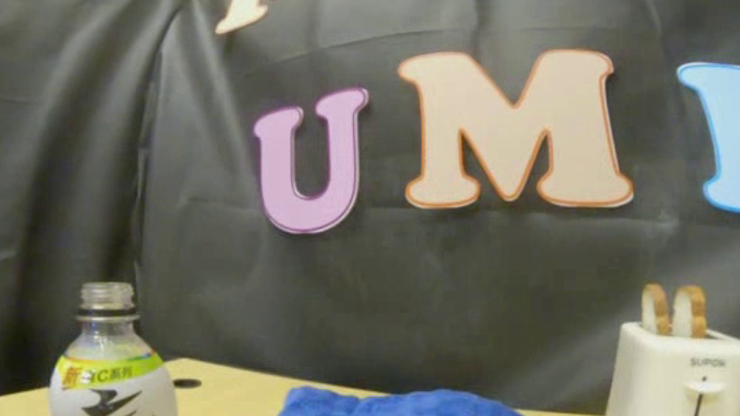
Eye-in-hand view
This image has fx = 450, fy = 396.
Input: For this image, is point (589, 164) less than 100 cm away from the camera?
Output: Yes.
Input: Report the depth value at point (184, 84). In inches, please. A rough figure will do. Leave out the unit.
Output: 43
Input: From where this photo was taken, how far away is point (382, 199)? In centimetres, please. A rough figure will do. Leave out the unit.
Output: 78
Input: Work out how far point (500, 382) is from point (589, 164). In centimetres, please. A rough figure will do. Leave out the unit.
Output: 42
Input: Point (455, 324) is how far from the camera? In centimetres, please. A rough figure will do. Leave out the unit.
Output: 68
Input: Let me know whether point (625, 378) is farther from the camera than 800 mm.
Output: No.
